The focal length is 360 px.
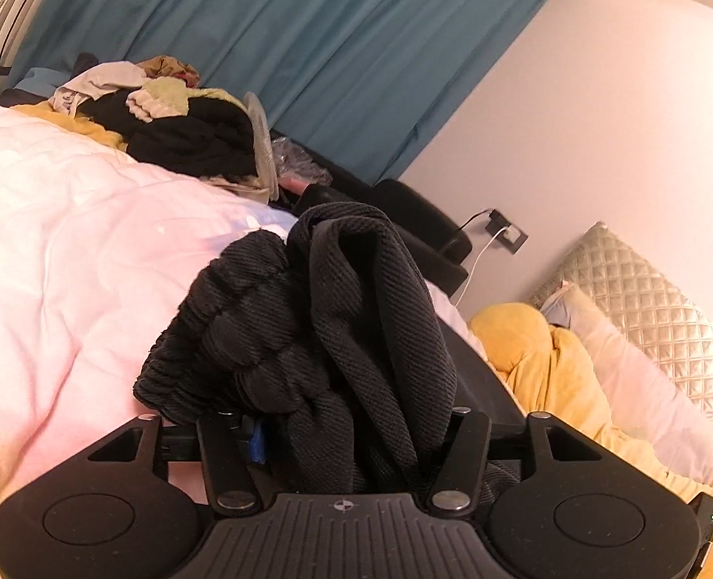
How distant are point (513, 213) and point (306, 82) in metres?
0.95

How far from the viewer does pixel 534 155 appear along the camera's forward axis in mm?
1295

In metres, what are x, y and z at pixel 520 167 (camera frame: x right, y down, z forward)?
(0.671, -0.505, 1.331)

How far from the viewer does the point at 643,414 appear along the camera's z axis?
614 millimetres

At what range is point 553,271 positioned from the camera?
104.3 centimetres

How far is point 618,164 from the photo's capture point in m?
1.03

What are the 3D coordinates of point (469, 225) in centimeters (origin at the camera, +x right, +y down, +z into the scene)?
(45.7, -26.0, 142.2)

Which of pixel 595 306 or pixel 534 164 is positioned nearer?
pixel 595 306

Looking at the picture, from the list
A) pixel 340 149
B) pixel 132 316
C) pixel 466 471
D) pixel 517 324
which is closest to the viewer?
pixel 466 471

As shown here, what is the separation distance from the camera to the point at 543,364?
65.8 centimetres

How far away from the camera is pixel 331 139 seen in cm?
152.3

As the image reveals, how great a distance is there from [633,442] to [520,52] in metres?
1.76

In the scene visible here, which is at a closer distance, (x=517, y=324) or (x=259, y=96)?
(x=517, y=324)

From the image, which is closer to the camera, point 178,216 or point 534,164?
point 178,216

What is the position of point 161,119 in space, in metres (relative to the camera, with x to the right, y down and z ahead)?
(-0.454, -0.409, 0.709)

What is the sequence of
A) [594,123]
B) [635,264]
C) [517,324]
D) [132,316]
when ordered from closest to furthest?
[132,316]
[517,324]
[635,264]
[594,123]

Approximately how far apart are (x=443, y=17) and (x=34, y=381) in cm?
181.3

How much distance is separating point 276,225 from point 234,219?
0.220 ft

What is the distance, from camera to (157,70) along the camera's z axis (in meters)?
0.87

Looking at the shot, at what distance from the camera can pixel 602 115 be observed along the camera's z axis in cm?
108.9

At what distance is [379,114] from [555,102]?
80.0cm

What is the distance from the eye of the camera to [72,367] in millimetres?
140

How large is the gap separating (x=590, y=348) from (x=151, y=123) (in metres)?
1.20
